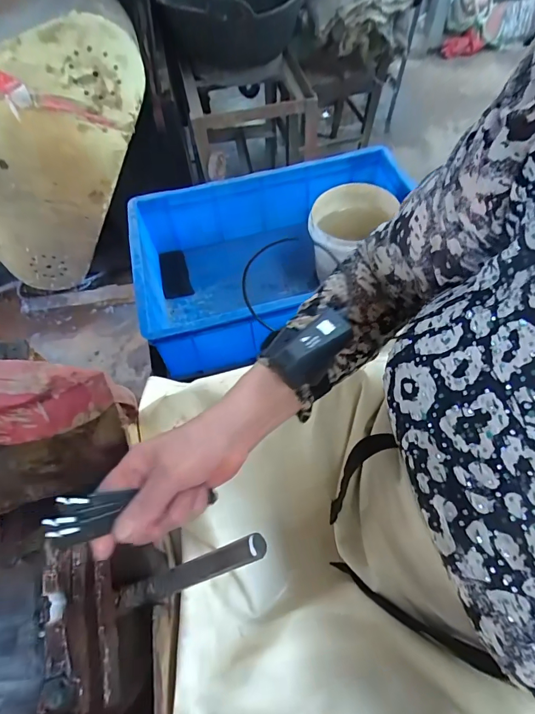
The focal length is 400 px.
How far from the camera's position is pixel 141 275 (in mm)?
667

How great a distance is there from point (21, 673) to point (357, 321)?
506 mm

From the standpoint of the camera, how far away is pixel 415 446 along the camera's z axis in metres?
0.24

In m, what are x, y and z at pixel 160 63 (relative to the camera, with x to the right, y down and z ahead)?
(-0.322, -0.883, 1.215)

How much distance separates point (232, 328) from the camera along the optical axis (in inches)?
24.71

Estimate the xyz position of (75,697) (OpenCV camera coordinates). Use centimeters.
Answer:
(-16.2, 28.7, 34.1)

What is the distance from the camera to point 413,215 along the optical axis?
297mm

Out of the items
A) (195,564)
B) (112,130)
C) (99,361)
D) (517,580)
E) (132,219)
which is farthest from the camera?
(99,361)

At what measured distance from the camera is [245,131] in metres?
1.78

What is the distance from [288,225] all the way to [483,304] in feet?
2.40

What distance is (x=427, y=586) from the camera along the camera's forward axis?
0.32m

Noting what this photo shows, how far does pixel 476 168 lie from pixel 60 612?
49.2cm

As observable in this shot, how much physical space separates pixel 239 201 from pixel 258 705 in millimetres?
778

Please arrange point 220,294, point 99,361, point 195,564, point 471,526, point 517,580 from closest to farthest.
point 517,580
point 471,526
point 195,564
point 220,294
point 99,361

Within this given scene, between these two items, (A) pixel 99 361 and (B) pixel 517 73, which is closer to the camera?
(B) pixel 517 73

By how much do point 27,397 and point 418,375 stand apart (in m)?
0.39

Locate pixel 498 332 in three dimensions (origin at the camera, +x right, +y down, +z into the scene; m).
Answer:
(0.122, -0.013, 0.212)

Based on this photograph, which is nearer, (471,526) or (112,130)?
(471,526)

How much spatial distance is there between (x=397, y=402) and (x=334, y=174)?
0.70 metres

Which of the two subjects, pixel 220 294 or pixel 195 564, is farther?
pixel 220 294

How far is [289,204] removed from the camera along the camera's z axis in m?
0.86

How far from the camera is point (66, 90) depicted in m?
0.95

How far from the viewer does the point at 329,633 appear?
36.3 cm
